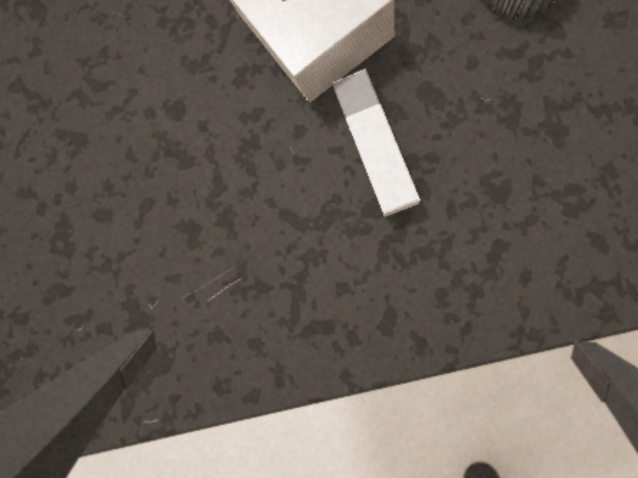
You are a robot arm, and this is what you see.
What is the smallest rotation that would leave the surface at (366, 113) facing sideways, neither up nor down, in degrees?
90°

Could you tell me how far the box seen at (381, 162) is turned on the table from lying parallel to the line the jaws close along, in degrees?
68°

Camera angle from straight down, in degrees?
11°

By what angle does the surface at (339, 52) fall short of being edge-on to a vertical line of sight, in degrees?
0°

